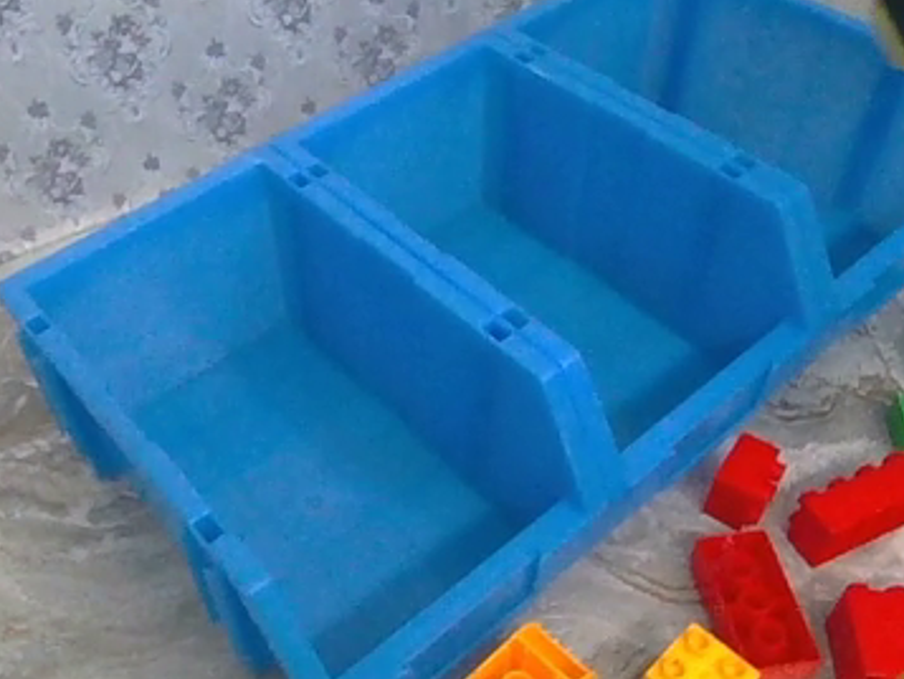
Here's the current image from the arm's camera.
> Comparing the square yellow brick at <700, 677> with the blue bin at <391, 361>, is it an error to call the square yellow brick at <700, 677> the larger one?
Yes.
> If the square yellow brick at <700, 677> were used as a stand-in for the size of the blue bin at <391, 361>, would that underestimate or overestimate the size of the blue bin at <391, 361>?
Underestimate.
